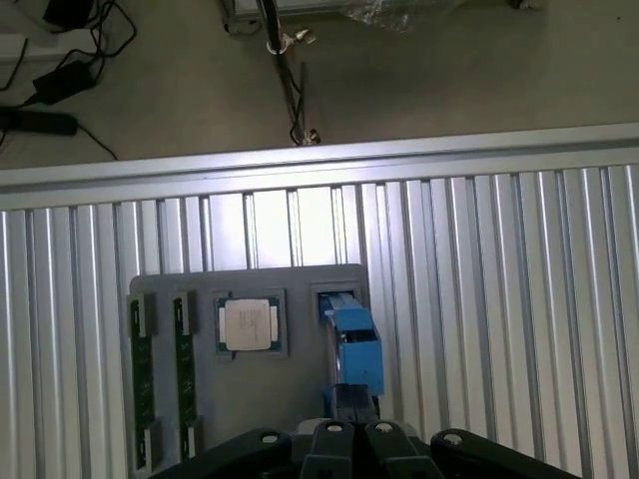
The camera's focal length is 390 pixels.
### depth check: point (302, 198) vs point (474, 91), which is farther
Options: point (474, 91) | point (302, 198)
point (474, 91)

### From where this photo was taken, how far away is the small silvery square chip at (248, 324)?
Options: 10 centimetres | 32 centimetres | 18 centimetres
32 centimetres

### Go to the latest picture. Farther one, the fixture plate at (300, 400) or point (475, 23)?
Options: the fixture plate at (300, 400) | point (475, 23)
point (475, 23)

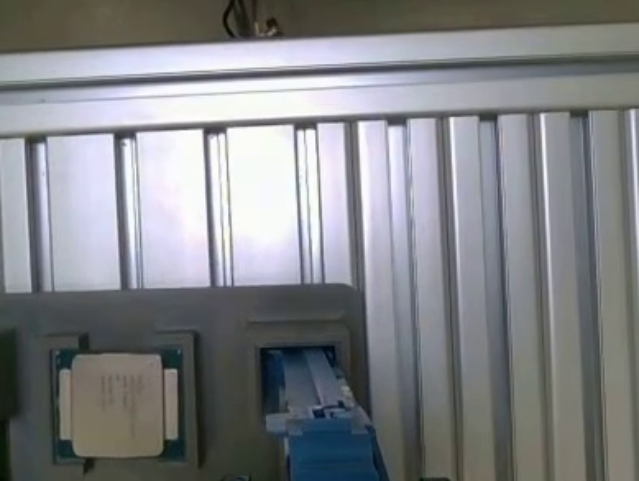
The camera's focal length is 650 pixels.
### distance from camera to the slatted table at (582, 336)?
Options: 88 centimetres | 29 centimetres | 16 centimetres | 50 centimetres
29 centimetres

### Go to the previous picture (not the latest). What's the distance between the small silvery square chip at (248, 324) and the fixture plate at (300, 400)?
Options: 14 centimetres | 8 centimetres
8 centimetres

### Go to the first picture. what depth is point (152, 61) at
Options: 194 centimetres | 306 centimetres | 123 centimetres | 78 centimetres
123 centimetres

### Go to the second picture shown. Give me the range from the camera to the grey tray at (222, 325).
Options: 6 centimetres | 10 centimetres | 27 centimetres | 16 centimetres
27 centimetres

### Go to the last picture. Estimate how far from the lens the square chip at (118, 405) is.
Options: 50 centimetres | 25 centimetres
25 centimetres

